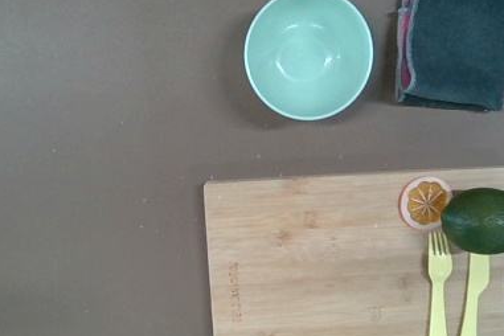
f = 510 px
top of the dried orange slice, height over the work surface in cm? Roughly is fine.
2cm
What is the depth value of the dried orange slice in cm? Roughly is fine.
54cm
